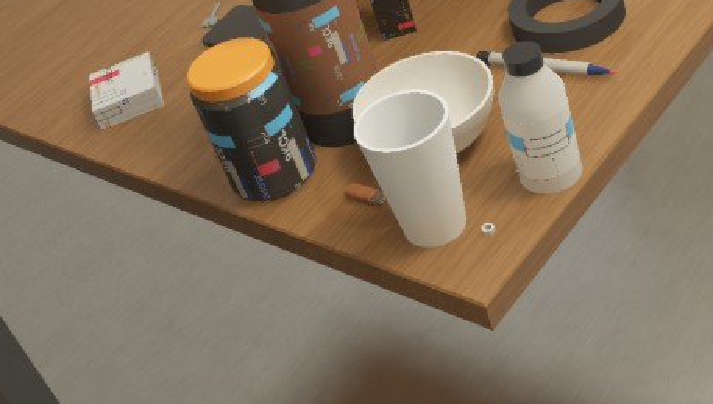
Which of the two, pixel [88, 286] or the bottle at [539, 120], is further from the camera?
Answer:
I think pixel [88, 286].
Distance from camera: which is greater, pixel [378, 3] or pixel [456, 133]?
Answer:
My answer is pixel [378, 3].
Which object has the greater depth, pixel [451, 94] or pixel [19, 0]?
Answer:
Pixel [19, 0], it's more distant.
What's the distance from my viewpoint to pixel [175, 78]?
Answer:
Pixel [175, 78] sits about 1256 millimeters away.
